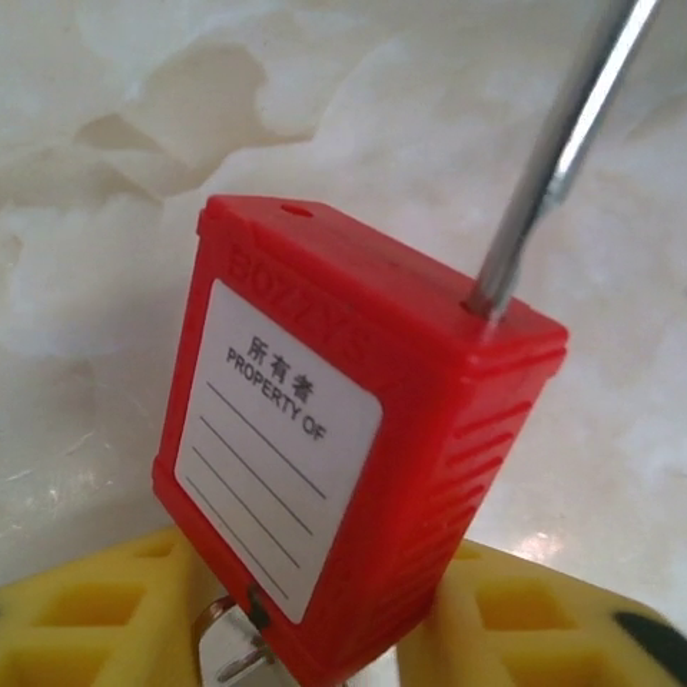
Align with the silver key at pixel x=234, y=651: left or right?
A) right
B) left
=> B) left
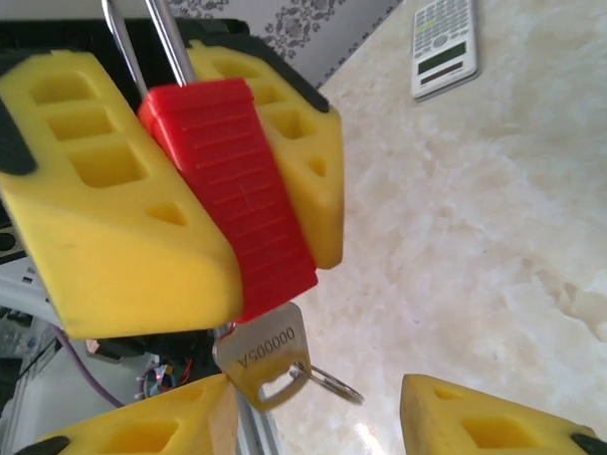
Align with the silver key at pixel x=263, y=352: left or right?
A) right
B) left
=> B) left
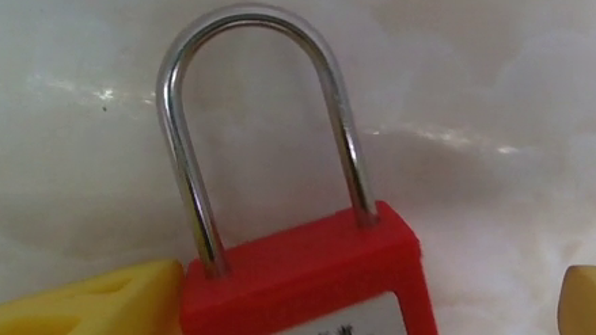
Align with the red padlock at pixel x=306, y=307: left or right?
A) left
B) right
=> A) left
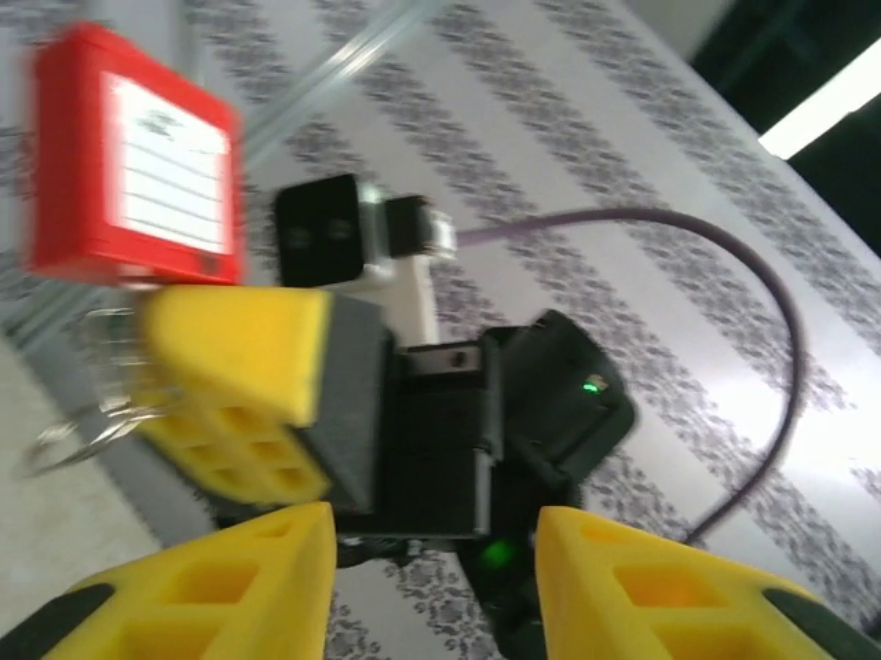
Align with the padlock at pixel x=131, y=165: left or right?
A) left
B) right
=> A) left
